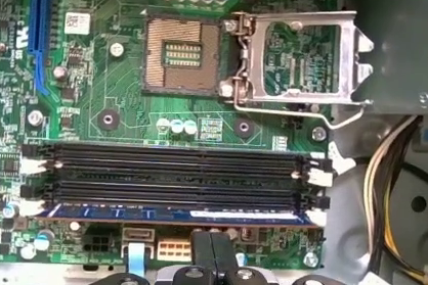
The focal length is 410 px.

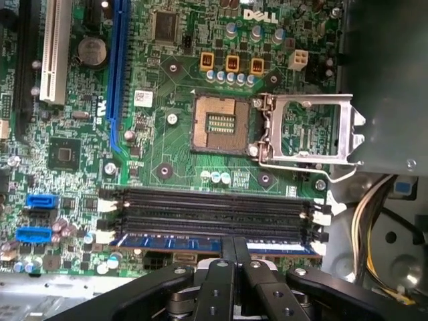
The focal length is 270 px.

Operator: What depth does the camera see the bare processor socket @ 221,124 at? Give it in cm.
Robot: Roughly 19.4 cm
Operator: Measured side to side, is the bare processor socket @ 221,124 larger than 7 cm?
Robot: Nope
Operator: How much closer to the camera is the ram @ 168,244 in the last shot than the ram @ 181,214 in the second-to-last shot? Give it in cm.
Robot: 3.7 cm
